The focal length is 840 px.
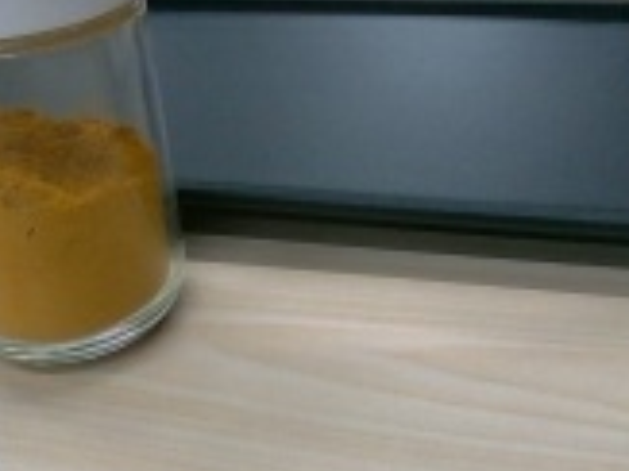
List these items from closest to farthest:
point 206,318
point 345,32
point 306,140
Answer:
point 206,318
point 306,140
point 345,32

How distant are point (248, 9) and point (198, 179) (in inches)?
6.85

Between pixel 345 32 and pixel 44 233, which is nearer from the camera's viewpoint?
pixel 44 233

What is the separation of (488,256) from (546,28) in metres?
0.178

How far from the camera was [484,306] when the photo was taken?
0.677 ft

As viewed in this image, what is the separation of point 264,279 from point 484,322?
2.23 inches

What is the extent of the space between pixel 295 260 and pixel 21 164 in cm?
8.4

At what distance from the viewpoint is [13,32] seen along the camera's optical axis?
0.150 m

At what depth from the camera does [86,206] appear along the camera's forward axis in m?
0.171

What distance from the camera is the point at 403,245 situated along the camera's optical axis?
9.06 inches

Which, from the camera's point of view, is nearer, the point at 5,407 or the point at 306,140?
the point at 5,407

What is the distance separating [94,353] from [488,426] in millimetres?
88

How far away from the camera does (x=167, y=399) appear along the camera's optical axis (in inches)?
7.23

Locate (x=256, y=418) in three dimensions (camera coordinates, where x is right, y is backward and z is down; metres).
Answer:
(-0.012, -0.178, 0.039)

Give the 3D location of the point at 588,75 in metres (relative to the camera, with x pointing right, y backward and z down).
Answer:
(0.101, -0.317, -0.059)

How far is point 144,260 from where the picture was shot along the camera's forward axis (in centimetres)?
18.7

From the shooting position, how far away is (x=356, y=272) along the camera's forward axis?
22.0 cm

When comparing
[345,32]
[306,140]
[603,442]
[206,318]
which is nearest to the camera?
[603,442]

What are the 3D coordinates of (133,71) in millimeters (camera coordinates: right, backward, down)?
(-36, -172, -32)

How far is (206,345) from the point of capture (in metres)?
0.197

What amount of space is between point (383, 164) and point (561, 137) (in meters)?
0.059

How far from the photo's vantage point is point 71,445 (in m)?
0.172
